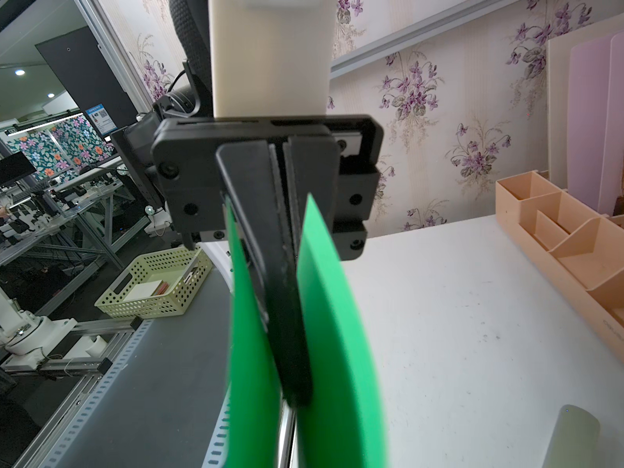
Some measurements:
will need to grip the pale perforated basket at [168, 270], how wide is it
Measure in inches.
12.6 inches
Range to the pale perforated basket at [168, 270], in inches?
35.6 inches
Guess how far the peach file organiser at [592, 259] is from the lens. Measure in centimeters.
40.2 centimeters
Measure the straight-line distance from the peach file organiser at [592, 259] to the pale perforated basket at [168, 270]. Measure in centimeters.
100.8 centimeters
